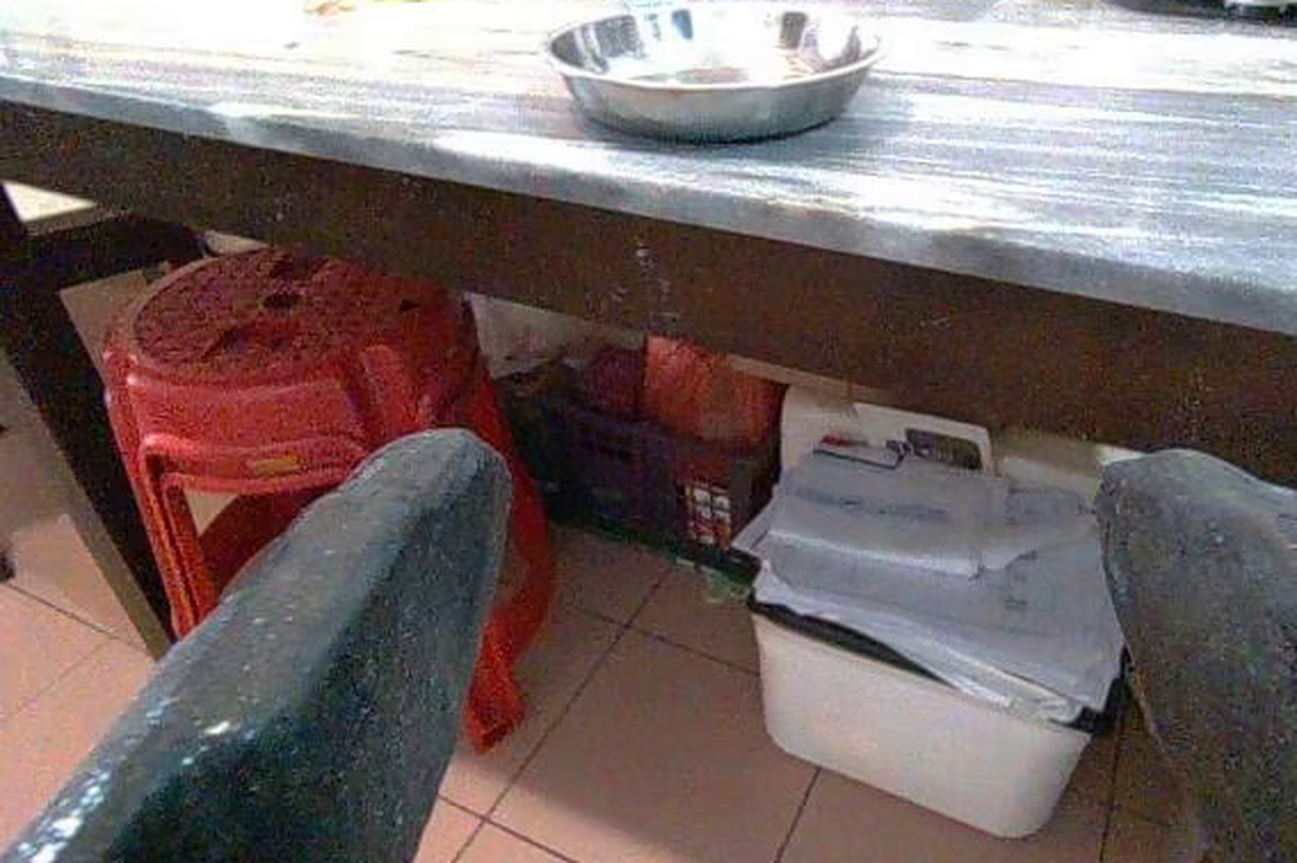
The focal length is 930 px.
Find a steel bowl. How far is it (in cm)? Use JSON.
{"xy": [711, 67], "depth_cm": 46.1}
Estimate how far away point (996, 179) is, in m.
0.360
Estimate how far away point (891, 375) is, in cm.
40.3
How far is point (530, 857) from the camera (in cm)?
89.2
